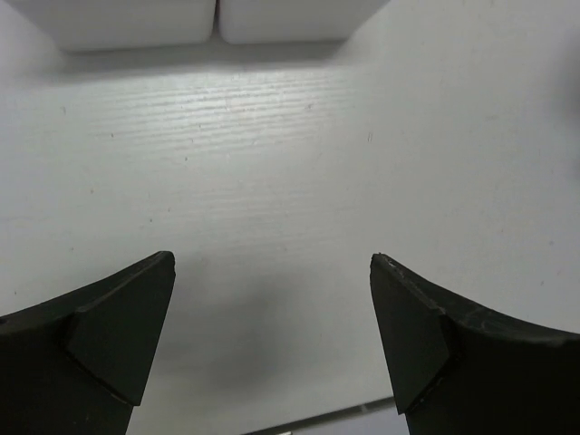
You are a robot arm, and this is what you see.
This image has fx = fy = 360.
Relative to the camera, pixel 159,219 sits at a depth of 23 centimeters.
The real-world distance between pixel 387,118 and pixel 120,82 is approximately 18 centimeters.
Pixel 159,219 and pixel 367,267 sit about 15 centimeters from each other.
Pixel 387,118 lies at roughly 25 centimeters from the camera.
